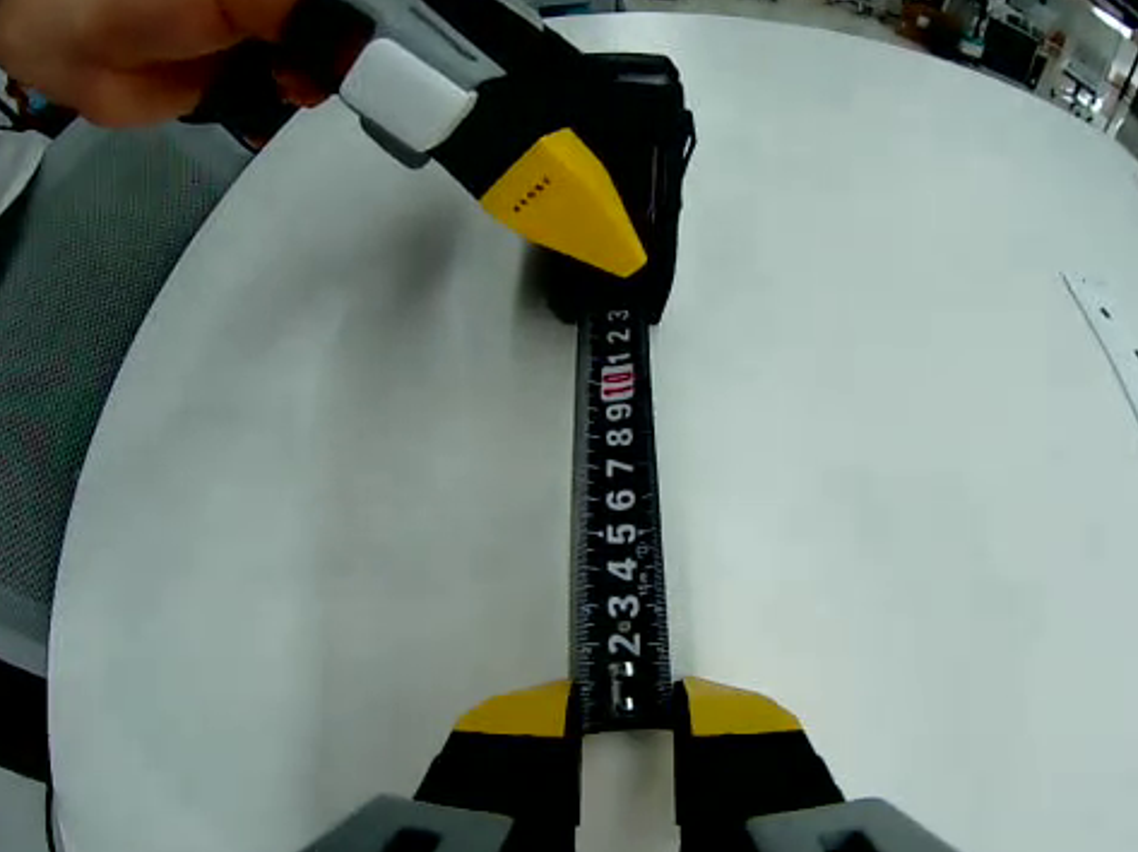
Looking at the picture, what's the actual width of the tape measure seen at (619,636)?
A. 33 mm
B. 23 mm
B.
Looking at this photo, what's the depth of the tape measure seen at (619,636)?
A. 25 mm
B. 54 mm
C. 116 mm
C.
